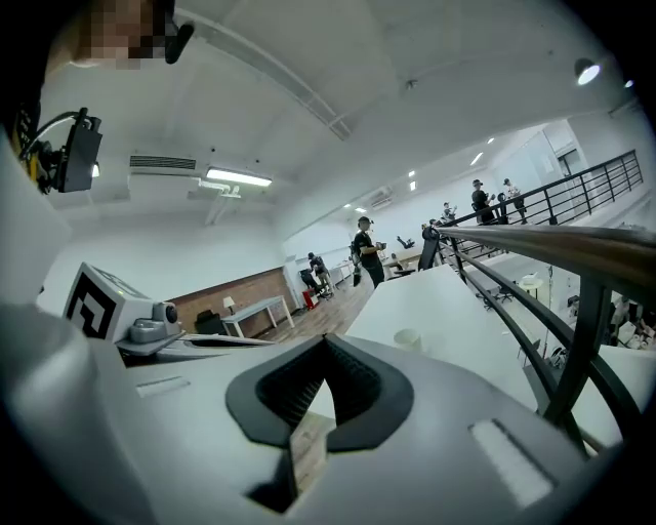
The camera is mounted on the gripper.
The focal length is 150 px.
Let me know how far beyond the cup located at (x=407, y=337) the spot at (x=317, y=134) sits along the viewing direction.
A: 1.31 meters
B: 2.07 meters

B

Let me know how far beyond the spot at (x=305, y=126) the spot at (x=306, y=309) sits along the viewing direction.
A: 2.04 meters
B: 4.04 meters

A

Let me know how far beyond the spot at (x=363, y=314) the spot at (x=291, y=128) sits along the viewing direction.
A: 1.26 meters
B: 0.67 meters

A

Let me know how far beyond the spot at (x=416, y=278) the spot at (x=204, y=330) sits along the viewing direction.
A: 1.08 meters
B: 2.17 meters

A

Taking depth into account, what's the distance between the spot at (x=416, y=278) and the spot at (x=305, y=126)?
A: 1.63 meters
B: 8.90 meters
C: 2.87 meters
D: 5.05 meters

C

